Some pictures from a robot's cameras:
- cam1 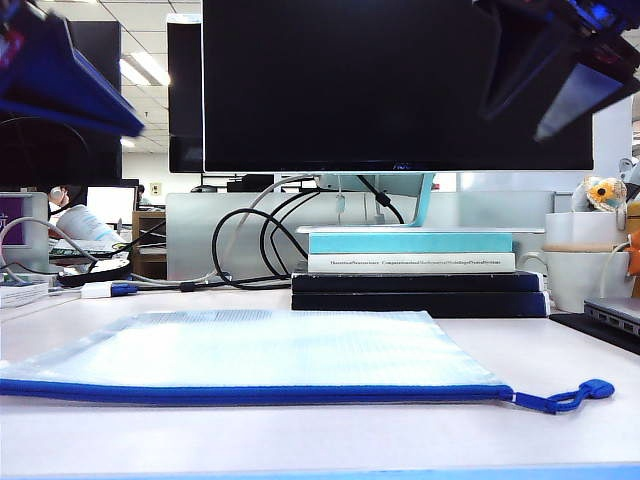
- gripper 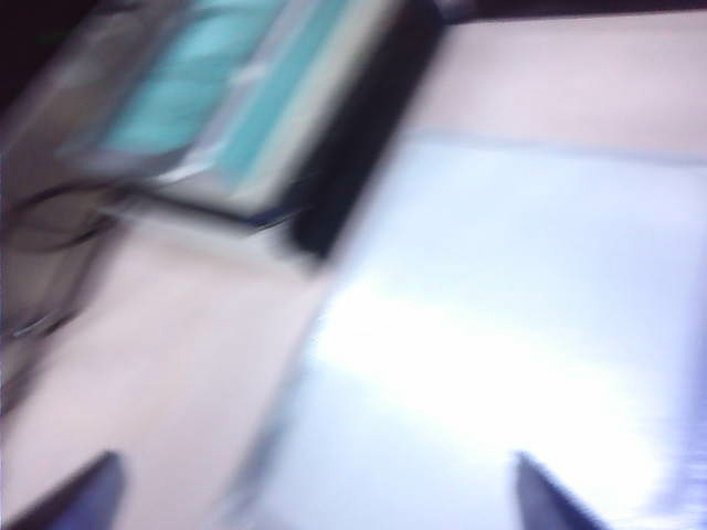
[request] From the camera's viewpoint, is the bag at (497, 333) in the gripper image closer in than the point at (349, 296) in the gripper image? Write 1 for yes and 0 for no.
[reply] 1
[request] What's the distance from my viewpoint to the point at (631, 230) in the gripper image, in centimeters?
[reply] 29.7
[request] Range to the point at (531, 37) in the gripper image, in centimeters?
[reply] 41.4
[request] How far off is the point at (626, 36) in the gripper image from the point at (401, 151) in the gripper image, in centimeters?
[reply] 18.7
